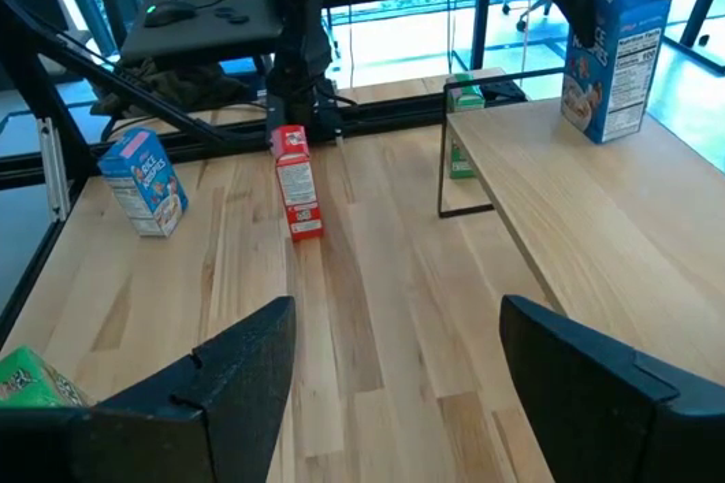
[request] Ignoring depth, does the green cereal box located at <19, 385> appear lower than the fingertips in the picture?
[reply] Yes.
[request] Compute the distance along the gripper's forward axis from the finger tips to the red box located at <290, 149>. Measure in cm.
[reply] Looks like 41 cm.
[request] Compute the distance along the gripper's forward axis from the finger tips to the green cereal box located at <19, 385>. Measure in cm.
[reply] Looks like 16 cm.
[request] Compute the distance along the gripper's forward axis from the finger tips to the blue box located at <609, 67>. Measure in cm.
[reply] Looks like 31 cm.
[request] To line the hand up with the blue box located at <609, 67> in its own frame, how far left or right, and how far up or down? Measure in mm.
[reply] It's 200 mm to the right and 60 mm up in the gripper's frame.
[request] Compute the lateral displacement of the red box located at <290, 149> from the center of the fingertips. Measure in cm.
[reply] 9 cm to the left or so.
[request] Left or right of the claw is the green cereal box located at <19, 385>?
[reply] I'm going with left.
